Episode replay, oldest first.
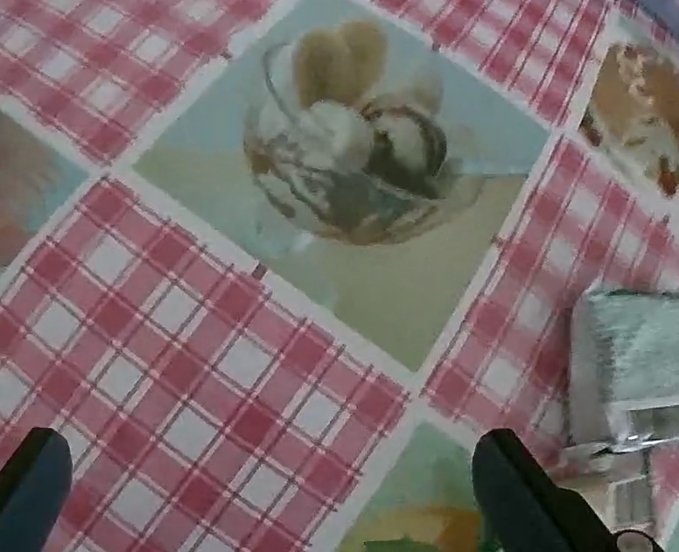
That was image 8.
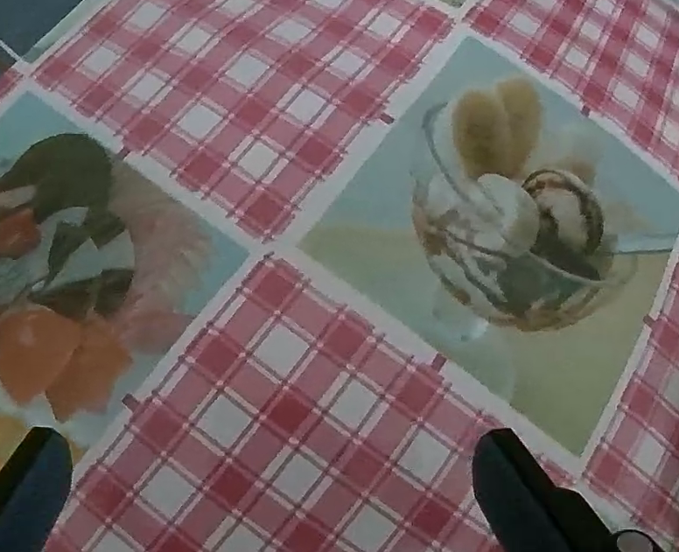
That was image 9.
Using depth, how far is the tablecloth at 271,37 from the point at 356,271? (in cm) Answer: 9.7
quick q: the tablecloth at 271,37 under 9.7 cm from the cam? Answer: no
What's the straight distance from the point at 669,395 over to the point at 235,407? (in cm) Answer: 14.9
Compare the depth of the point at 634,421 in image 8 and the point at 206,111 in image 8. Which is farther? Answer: point at 206,111 in image 8
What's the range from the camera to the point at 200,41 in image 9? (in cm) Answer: 18.5
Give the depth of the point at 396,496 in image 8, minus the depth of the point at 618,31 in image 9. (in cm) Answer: -6.2
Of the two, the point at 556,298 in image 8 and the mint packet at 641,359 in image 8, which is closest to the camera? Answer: mint packet at 641,359 in image 8
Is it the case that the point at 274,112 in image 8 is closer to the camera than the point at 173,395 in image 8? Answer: no
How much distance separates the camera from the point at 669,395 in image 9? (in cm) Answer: 16.2
